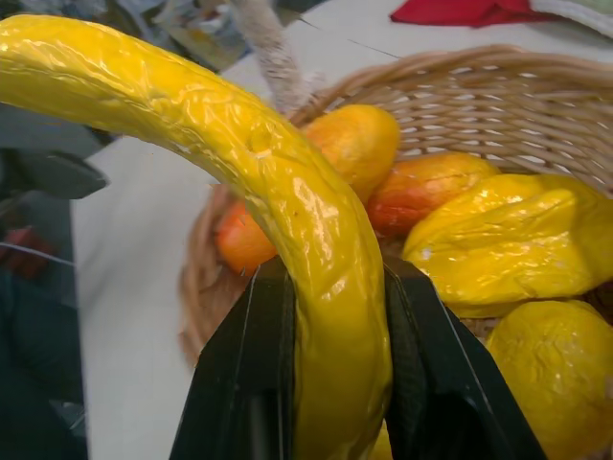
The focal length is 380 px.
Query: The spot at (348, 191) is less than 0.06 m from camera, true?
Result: no
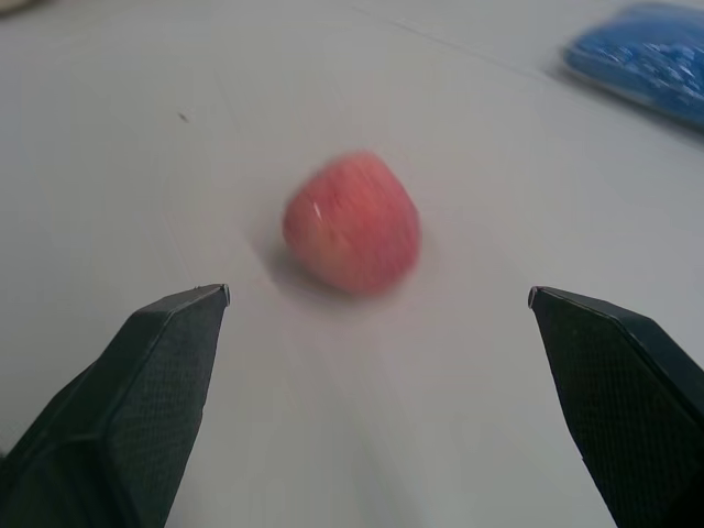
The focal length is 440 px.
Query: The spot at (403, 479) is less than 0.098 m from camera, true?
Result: no
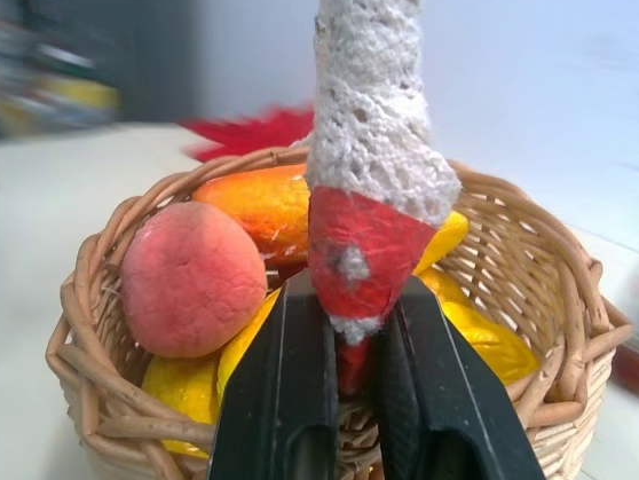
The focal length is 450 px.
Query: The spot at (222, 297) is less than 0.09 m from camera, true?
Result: no
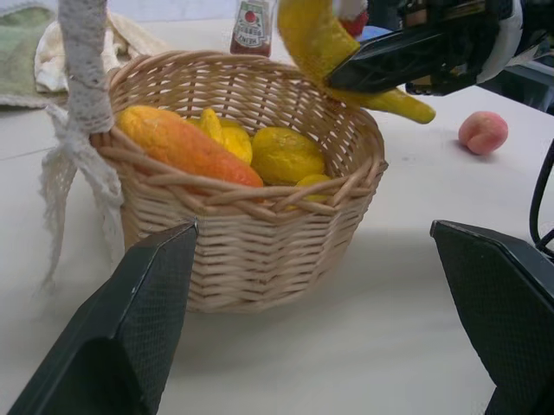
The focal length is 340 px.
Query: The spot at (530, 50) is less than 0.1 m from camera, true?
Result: no
